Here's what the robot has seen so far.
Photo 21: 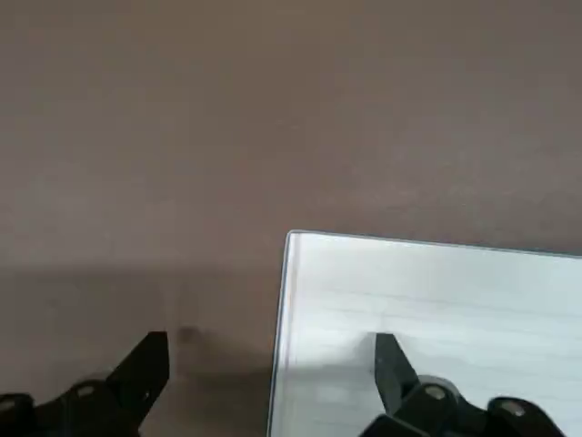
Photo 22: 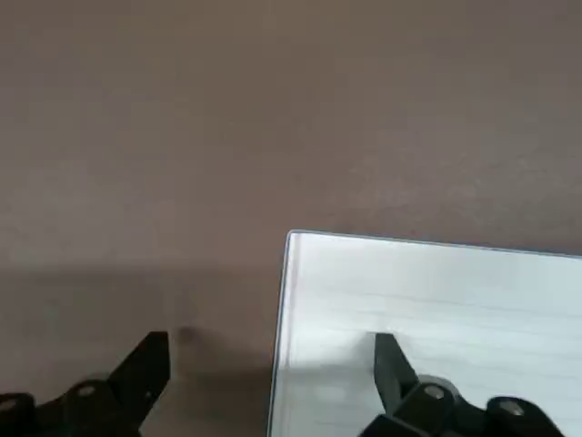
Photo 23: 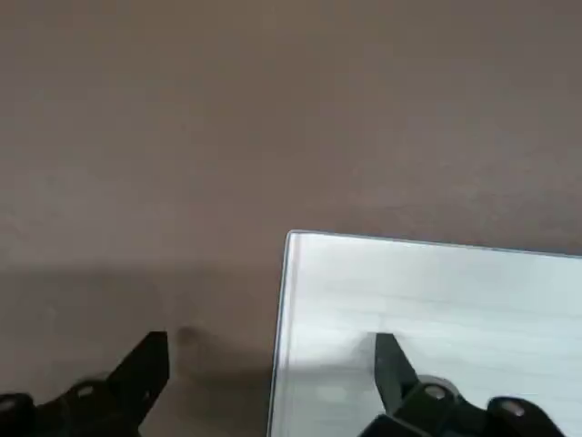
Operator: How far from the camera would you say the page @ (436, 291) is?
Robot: 5.8 in
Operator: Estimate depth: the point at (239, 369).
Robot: 6.2 in
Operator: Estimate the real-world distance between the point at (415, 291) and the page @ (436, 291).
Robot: 0.4 in
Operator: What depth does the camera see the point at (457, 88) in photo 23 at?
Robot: 6.5 in
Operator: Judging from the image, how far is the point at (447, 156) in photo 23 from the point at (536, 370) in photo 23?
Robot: 3.9 in
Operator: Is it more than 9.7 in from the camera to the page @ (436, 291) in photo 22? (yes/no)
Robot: No
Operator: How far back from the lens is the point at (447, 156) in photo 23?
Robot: 6.4 in
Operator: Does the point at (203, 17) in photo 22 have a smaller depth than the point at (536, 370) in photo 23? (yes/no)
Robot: No
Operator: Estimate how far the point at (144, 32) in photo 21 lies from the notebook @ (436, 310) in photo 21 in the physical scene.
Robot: 7.3 in
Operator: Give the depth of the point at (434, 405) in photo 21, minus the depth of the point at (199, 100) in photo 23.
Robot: -2.9 in
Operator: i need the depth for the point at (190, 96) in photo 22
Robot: 6.5 in
